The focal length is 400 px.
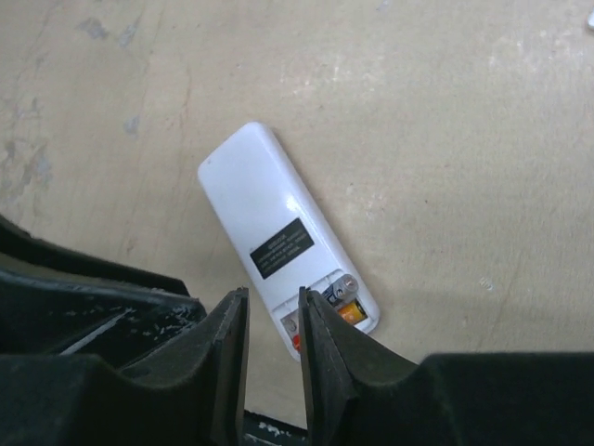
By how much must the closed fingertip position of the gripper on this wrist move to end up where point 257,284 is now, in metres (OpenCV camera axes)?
(-0.014, 0.006, 0.078)

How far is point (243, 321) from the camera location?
139mm

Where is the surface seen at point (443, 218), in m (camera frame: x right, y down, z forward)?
(0.072, -0.002, 0.203)

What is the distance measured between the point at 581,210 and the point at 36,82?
0.41 m

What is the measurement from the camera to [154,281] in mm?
199

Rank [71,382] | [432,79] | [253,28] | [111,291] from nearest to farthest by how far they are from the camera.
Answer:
1. [71,382]
2. [111,291]
3. [432,79]
4. [253,28]

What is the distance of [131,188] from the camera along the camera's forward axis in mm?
292

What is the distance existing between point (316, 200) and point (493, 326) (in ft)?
0.36

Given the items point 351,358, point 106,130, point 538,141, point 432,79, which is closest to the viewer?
point 351,358

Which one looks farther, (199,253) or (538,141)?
(199,253)

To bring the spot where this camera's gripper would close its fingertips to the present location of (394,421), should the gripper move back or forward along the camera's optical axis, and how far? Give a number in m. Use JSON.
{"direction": "back", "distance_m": 0.102}

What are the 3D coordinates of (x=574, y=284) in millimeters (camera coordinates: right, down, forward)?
(122, 27, 180)

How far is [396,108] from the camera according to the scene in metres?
0.21

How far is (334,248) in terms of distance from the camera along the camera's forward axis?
20.9cm

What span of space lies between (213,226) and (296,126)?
0.08 m

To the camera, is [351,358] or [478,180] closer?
[351,358]

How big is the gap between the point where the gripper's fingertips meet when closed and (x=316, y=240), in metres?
0.07

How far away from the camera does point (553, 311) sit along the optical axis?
0.18 metres

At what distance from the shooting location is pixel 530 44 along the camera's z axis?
7.47 inches

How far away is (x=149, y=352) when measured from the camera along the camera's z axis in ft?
0.54

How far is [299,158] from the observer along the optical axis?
9.30 inches

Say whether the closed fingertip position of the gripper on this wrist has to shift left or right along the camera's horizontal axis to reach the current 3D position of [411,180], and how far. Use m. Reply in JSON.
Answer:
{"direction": "right", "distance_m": 0.067}

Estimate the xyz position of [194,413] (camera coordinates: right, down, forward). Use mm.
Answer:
(-16, 30, 62)

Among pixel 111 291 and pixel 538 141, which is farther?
pixel 538 141

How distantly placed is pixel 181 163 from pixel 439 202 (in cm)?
16.7

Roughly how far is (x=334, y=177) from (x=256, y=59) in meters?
0.09

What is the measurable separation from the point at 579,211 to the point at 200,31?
0.24 m
